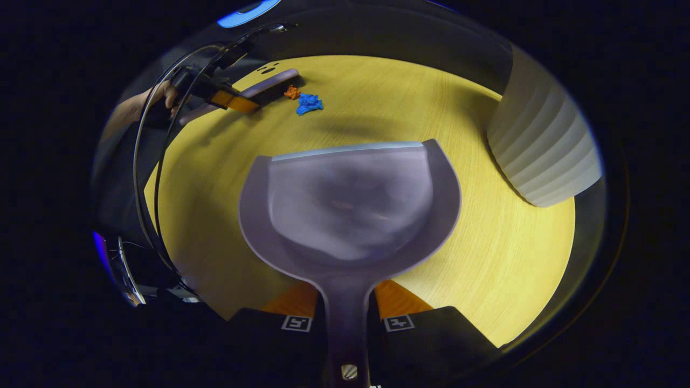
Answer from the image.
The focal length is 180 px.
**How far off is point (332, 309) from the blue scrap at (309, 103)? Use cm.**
28.1 cm

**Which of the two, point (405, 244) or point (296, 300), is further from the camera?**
Point (405, 244)

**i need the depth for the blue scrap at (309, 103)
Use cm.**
22.2 cm

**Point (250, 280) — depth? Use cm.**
15.8 cm

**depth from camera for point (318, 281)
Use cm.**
11.0 cm

